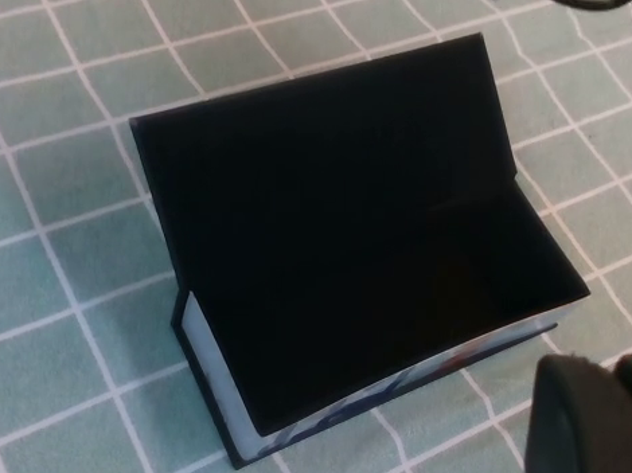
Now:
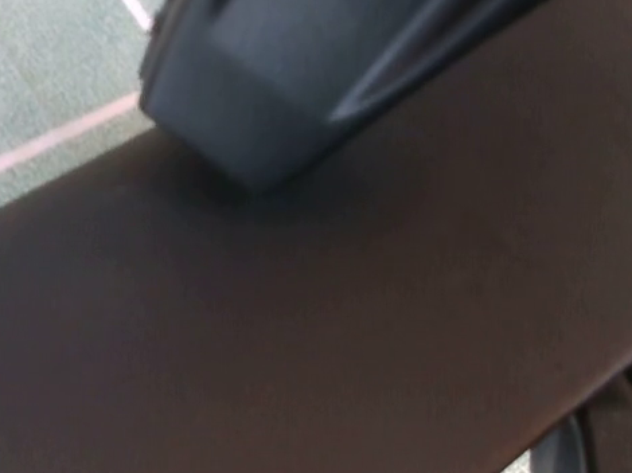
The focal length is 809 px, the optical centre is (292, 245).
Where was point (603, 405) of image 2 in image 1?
on the gripper
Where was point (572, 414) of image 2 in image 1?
on the gripper
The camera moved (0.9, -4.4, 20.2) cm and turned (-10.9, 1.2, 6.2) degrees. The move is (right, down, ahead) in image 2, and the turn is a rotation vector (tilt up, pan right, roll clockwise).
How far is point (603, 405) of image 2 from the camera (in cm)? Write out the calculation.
In image 1: it moves with the camera, so can't triangulate
Depth by eye ≈ 9.3 cm
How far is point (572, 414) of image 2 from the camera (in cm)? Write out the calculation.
In image 1: it moves with the camera, so can't triangulate
Depth by eye ≈ 9.7 cm
